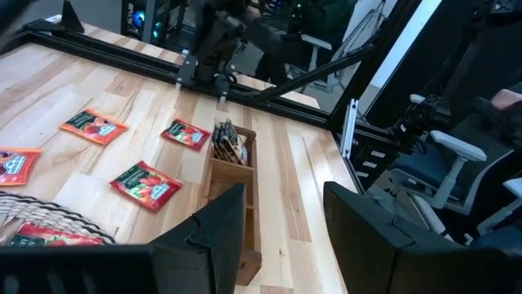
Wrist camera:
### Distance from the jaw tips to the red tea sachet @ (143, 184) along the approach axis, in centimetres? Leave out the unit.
23.8

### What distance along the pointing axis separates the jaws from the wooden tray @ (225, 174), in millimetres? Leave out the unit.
275

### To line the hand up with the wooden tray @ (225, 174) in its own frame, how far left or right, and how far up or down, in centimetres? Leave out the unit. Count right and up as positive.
-6.8, -12.0

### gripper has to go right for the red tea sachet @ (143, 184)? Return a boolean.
False

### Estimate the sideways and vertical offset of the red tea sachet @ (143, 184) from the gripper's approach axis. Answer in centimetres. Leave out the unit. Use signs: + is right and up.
-18.0, -11.9

